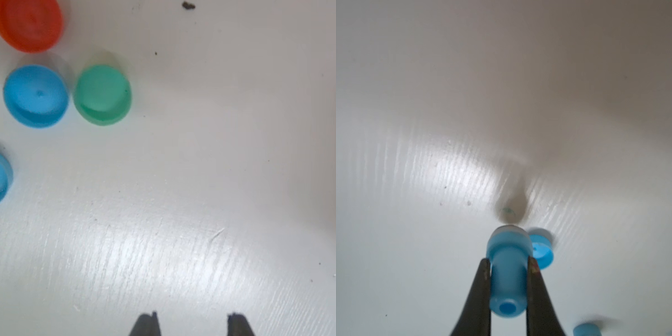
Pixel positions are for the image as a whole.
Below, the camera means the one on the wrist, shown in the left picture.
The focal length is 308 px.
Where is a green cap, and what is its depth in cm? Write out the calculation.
Pixel: (103, 94)
Endpoints: (73, 94), (131, 94)
Apparent size = 131 - 73 = 58 px
Real size ≈ 2.6 cm
Depth = focal length × real size / apparent size = 308 × 2.6 / 58 = 13.8 cm
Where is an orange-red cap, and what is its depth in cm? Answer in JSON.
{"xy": [27, 16], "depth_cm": 13.1}
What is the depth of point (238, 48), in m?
0.158
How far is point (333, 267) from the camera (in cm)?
21.4
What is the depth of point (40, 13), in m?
0.132
